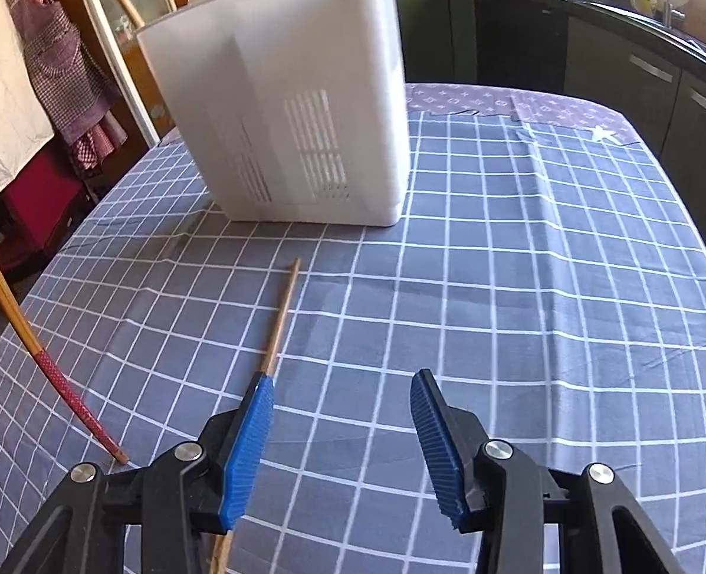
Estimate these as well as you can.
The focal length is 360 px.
In camera coordinates, the surface at 302,48 has a depth of 5.5in.
The depth of the surface at 610,337 is 6.1in.
From where the picture was taken, the surface at 186,343 is about 7.6in away.
Of the surface at 89,217 and the surface at 125,330, the shallower in depth is the surface at 125,330.
The distance between the lens and the surface at 152,186 is 13.1in.
